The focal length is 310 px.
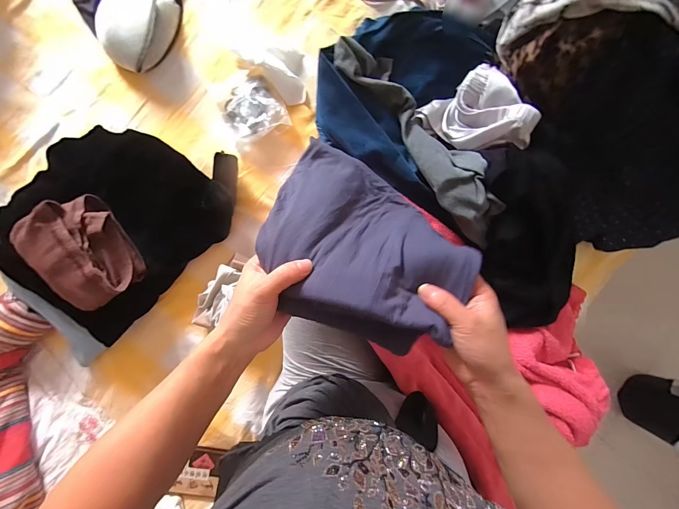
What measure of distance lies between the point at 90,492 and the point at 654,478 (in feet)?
4.760

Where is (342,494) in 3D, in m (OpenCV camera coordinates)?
(0.002, 0.172, 0.222)

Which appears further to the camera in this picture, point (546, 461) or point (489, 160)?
point (489, 160)

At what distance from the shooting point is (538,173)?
18.42 inches

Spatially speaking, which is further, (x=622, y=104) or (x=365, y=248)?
(x=622, y=104)

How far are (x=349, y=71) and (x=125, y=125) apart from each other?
1.341 feet

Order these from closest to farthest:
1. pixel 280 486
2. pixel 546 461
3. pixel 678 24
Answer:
pixel 280 486
pixel 546 461
pixel 678 24

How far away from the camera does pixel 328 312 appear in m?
0.310

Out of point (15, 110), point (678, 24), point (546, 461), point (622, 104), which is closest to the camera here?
point (546, 461)

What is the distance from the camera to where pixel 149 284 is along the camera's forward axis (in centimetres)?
51.3

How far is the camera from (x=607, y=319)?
1.201 metres

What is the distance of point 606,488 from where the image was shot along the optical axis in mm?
1119

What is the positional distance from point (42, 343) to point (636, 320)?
1690mm

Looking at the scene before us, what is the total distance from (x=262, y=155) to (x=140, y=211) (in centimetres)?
22.0

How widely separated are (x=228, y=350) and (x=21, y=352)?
464mm

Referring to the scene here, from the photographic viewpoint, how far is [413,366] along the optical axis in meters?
0.436

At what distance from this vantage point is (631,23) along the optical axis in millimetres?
389

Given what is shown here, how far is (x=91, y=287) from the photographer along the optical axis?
43.3 centimetres

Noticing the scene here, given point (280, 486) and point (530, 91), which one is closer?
point (280, 486)

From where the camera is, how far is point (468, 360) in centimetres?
29.8

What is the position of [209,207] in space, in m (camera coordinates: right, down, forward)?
(-0.220, -0.080, 0.523)

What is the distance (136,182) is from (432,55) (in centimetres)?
52.7

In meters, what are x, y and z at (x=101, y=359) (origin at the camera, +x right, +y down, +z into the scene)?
(-0.402, 0.176, 0.521)
